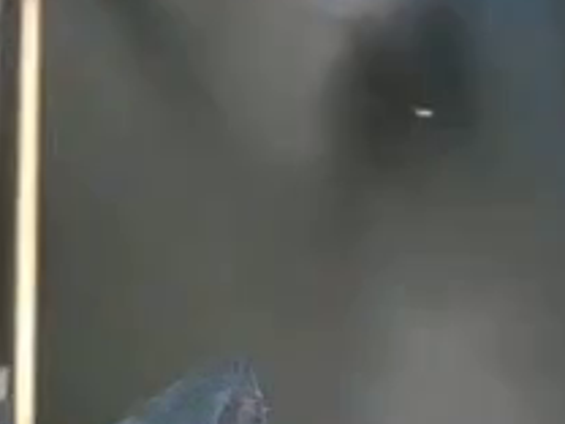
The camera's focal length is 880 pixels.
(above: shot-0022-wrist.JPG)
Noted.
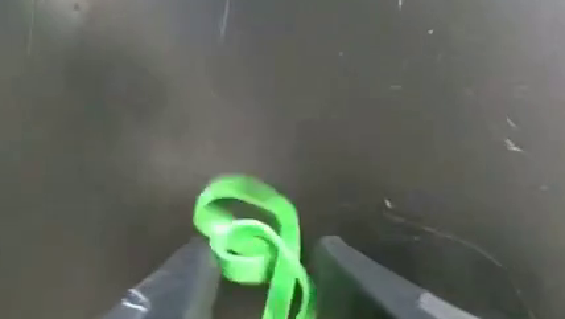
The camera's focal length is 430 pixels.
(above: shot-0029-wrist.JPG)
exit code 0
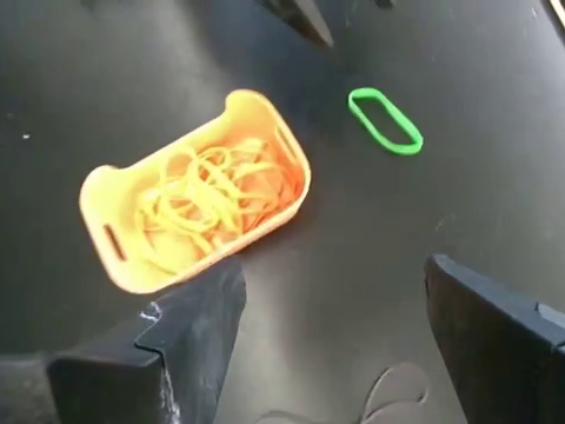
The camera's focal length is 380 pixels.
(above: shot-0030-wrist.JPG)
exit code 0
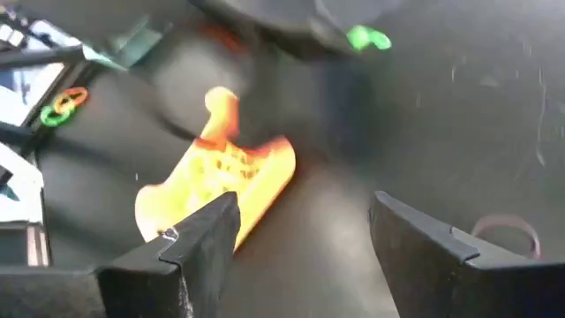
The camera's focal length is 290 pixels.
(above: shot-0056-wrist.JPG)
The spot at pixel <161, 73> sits 42 centimetres from the camera.
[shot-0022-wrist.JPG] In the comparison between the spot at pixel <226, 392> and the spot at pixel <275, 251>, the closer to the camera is the spot at pixel <226, 392>.
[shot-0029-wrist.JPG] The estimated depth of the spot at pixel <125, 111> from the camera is 15 centimetres.
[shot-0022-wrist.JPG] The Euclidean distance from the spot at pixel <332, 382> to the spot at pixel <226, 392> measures 29 centimetres.
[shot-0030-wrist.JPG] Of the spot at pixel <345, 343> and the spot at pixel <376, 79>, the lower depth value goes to the spot at pixel <345, 343>.
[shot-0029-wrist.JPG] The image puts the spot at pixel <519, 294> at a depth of 13 centimetres.
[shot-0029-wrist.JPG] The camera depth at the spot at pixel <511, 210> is 13 centimetres.
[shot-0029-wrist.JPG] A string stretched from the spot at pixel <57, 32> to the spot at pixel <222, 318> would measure 12 centimetres.
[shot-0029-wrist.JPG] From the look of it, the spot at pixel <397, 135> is 14 centimetres from the camera.
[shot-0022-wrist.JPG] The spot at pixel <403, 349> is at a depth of 37 centimetres.
